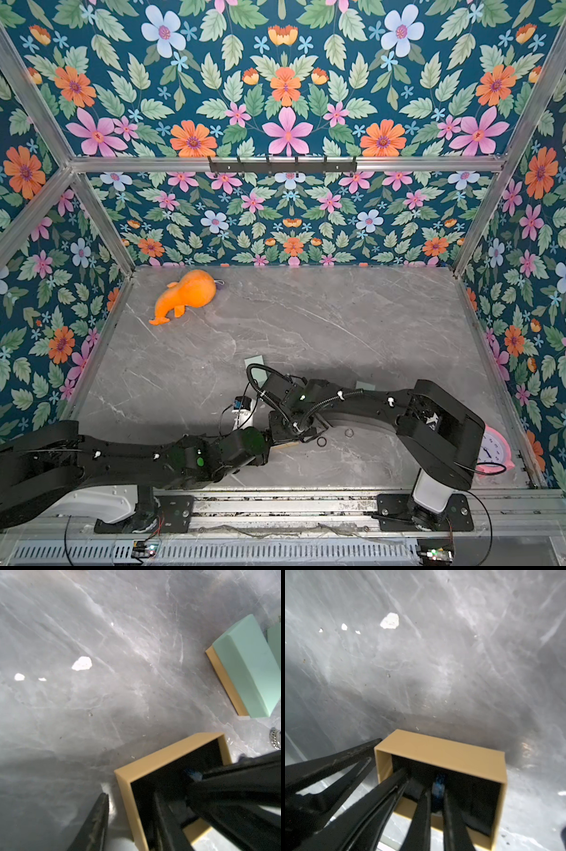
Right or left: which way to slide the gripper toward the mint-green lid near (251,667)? right
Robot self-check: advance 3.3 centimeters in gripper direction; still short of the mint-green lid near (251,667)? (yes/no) Yes
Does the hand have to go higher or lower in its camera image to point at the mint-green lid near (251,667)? up
